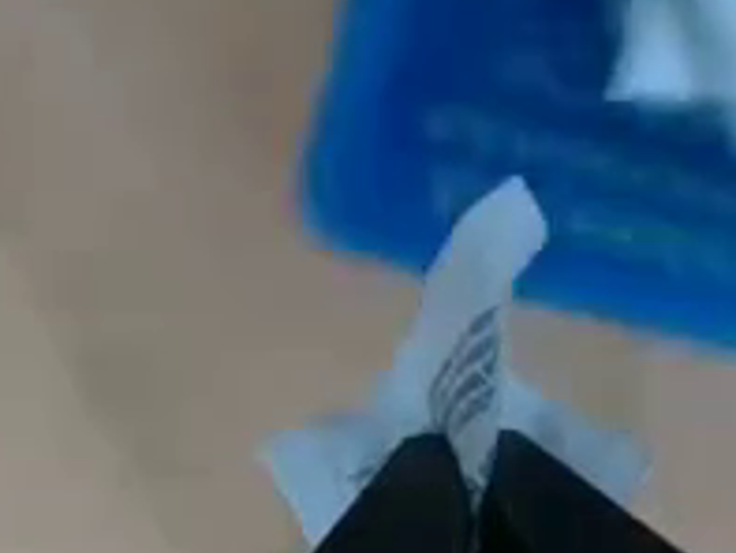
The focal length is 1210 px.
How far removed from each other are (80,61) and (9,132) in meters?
0.018

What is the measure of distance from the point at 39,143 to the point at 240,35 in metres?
0.040

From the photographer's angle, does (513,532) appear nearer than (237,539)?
Yes

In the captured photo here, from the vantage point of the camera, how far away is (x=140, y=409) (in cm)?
22.6

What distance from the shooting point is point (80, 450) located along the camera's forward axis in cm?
22.9

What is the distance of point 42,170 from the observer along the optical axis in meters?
0.211

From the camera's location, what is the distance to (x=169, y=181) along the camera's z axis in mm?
212

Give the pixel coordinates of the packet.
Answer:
(480, 289)

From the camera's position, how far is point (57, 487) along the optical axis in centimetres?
23.1

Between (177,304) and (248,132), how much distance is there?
3.5 cm

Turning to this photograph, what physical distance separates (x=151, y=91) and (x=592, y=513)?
141 mm

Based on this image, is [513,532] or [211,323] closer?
[513,532]

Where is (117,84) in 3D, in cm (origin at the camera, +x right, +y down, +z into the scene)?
(-4.3, -3.3, 20.6)

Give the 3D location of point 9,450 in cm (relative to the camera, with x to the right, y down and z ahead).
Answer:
(-6.9, 3.3, 22.9)

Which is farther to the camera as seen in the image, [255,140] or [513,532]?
[255,140]

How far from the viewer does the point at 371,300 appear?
0.219 metres

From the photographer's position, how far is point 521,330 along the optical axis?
0.223 m

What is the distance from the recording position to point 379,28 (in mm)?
164
